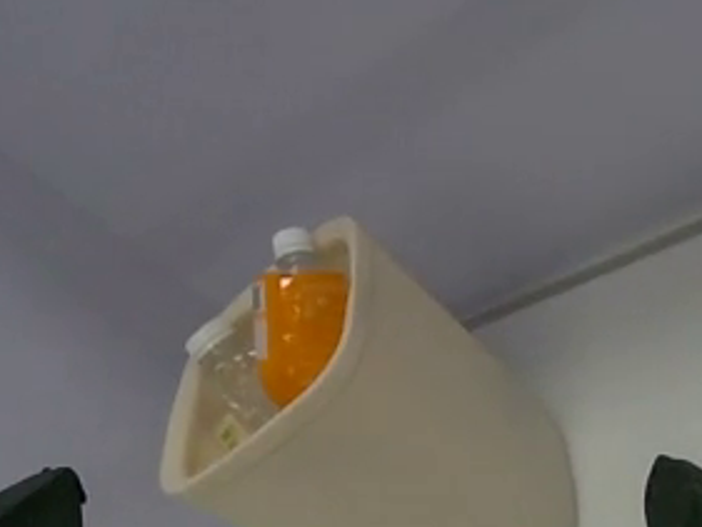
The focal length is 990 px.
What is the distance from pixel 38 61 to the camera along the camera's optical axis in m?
1.003

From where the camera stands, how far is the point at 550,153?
90.7cm

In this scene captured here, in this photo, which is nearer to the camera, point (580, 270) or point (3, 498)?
point (3, 498)

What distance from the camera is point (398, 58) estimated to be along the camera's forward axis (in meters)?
0.880

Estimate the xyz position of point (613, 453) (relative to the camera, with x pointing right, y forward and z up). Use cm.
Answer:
(20.9, 76.6, -15.1)

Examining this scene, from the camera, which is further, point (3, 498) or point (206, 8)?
point (206, 8)

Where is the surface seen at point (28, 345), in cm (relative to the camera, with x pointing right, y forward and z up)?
(-32.6, 101.1, -8.5)

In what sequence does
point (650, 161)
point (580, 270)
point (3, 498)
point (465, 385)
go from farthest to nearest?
point (580, 270) → point (650, 161) → point (465, 385) → point (3, 498)

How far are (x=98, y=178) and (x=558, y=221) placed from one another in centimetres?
49.7

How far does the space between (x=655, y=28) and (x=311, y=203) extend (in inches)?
15.80

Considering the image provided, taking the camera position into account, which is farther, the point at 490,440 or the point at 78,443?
the point at 78,443

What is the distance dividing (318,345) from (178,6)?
39.6cm

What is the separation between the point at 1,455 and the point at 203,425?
0.323 metres

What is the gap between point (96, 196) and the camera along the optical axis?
44.02 inches

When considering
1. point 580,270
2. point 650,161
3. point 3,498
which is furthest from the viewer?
point 580,270

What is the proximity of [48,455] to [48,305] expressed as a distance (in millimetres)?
158

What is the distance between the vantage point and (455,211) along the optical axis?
0.997 meters

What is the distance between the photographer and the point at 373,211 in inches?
40.57

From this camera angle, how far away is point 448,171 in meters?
0.960

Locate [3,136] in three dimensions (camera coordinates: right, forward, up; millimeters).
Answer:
(-371, 1093, 134)

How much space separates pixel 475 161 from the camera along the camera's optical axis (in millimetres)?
938

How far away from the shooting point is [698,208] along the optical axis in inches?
34.91

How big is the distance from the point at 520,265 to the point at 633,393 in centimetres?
26.2
